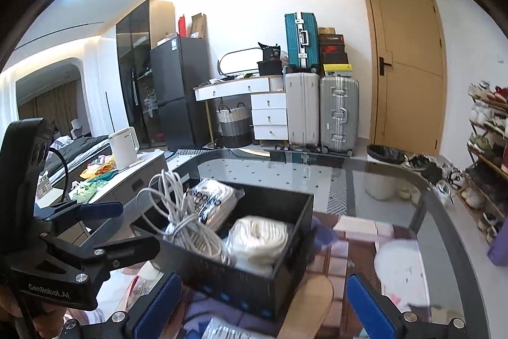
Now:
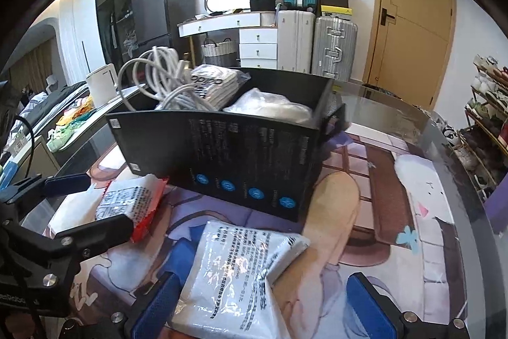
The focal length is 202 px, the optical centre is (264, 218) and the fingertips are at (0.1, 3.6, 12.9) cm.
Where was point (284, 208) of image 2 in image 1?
[264, 316]
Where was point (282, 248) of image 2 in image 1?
out of view
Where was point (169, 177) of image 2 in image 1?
[183, 281]
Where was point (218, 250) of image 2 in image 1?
out of view
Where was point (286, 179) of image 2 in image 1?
[262, 301]
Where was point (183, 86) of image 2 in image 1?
[187, 217]
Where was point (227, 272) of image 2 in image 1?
out of view
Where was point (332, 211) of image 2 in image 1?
[306, 313]
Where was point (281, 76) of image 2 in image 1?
[267, 194]
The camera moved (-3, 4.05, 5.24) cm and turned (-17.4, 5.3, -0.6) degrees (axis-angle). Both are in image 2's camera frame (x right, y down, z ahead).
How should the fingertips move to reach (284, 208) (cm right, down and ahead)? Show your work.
Same point in image 1: (264, 316)
Lens distortion: too large to triangulate
Depth by eye ≈ 13.5 cm
Right of the camera = (x − centre x) × depth ÷ focal length = (284 − 264) × 13.5 ÷ 202 = 1.3 cm
Down from the camera = (y − centre y) × depth ÷ focal length = (208 − 218) × 13.5 ÷ 202 = -0.7 cm
Offset = (right, down, depth) − fingertips = (1.3, -0.7, 13.5) − (0.1, 3.6, 12.9) = (1.2, -4.3, 0.6) cm
Would the fingertips close on that exact spot? no
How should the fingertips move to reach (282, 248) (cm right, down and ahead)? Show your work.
Same point in image 1: out of view, so can't triangulate
Depth by eye ≈ 11.3 cm
Right of the camera = (x − centre x) × depth ÷ focal length = (282 − 264) × 11.3 ÷ 202 = 1.0 cm
Down from the camera = (y − centre y) × depth ÷ focal length = (248 − 218) × 11.3 ÷ 202 = 1.7 cm
Offset = (right, down, depth) − fingertips = (1.0, 1.7, 11.3) − (0.1, 3.6, 12.9) = (0.9, -1.9, -1.6) cm
Would the fingertips close on that exact spot? no
